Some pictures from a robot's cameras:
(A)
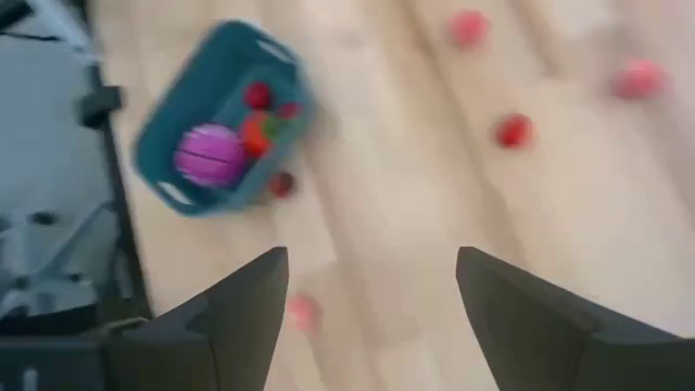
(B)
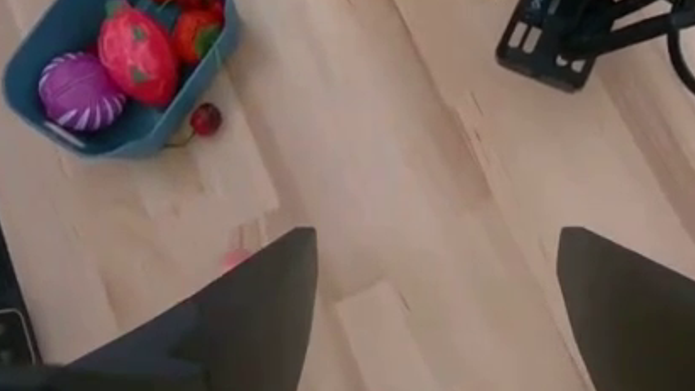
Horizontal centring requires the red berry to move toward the right.
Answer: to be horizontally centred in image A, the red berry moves left.
